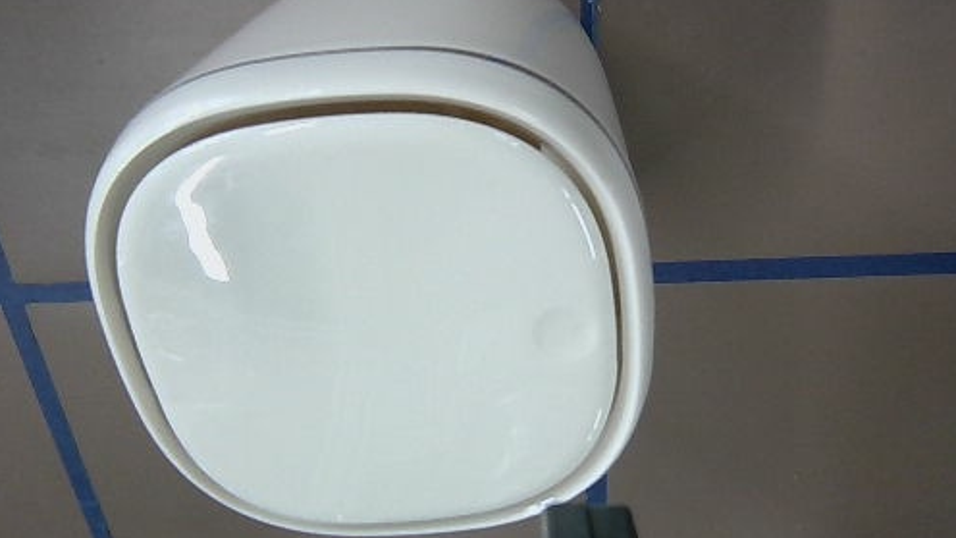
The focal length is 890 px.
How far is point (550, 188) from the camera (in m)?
0.18
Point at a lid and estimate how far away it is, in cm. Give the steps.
Position in the image: (369, 295)
Endpoints: (131, 339), (615, 305)
Apparent size = √((615 - 131)² + (339 - 305)²) = 485 px
True size ≈ 11.0 cm
Depth = focal length · true size / apparent size = 890 · 11.0 / 485 = 20.2 cm
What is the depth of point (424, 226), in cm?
18.5
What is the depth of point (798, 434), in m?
0.39
